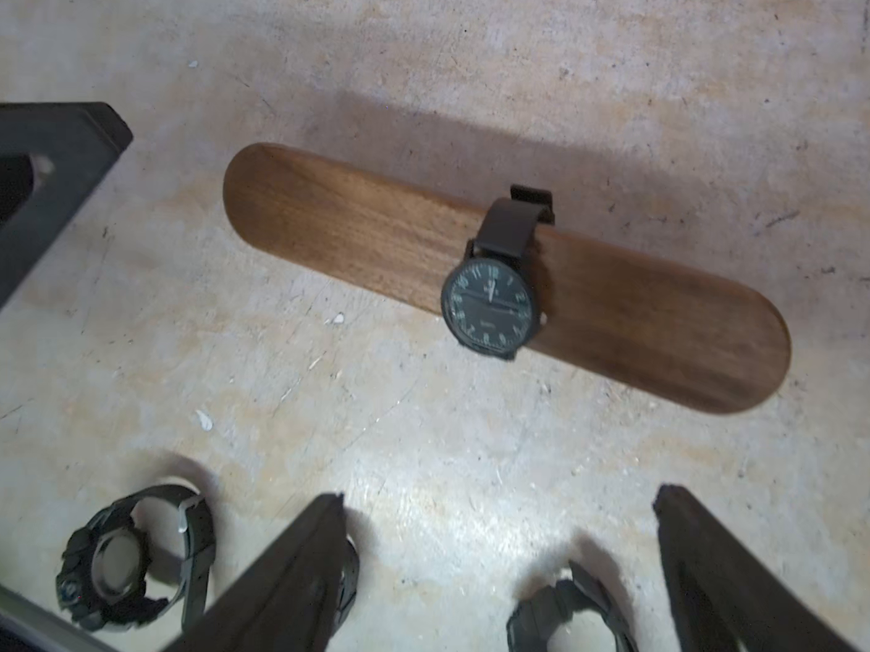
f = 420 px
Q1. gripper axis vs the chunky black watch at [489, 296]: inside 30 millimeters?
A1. Yep

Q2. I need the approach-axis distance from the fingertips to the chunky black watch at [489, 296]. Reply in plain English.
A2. That'd be 83 millimeters.

